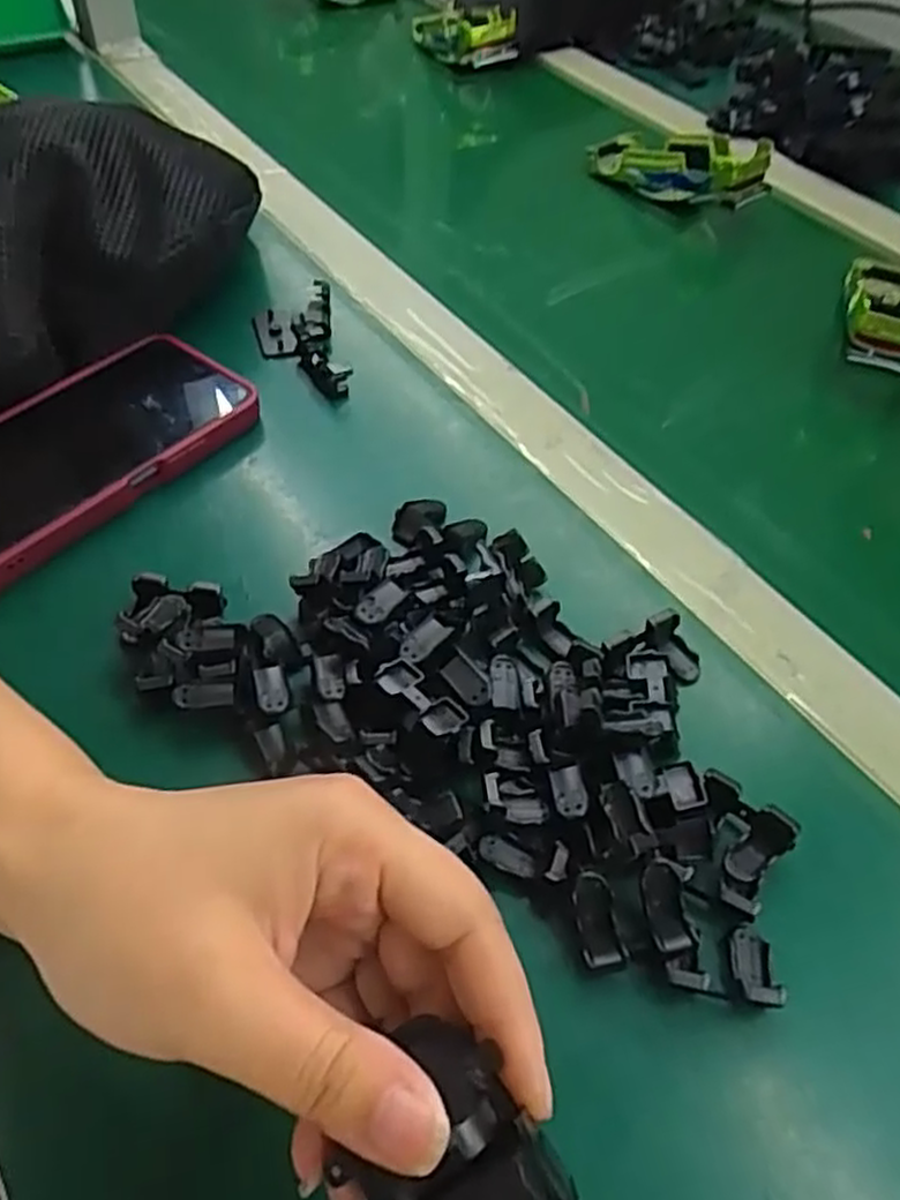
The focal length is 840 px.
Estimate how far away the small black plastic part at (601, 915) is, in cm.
26.5
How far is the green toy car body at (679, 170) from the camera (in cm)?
59.1
